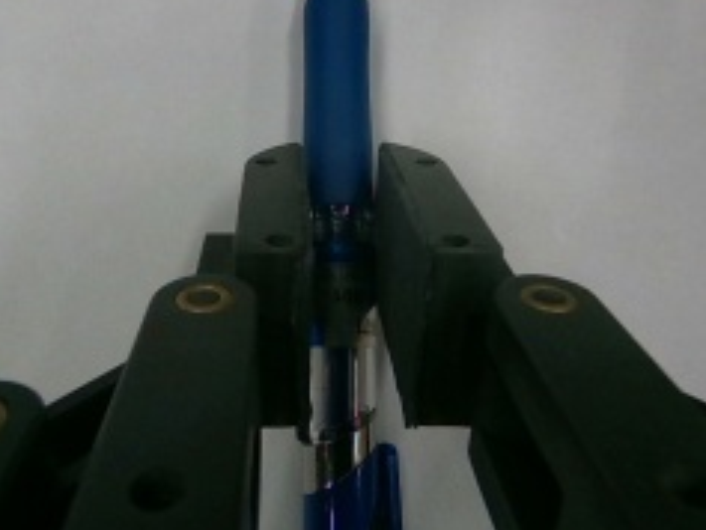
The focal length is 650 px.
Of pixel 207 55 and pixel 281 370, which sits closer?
pixel 281 370

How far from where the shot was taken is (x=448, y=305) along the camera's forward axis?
75 millimetres

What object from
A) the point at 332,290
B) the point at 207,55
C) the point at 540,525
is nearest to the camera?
the point at 540,525

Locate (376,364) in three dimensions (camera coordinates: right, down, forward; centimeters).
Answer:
(0.3, 1.5, 9.8)

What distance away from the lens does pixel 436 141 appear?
115 millimetres

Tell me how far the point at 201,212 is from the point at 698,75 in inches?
3.68

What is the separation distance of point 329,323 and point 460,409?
22 mm

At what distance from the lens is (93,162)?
10.8 cm

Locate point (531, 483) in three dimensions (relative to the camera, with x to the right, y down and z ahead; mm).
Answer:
(17, 22, 67)

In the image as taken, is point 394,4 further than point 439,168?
Yes

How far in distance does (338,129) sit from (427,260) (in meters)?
0.030

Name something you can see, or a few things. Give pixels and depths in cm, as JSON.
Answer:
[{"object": "blue pen", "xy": [338, 96], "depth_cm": 9.5}]

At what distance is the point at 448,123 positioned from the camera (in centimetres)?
11.5

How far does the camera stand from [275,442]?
0.099 meters

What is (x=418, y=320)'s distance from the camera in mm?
77

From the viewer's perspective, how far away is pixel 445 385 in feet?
0.258

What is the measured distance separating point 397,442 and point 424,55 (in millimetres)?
67

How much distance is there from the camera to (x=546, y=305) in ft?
0.233
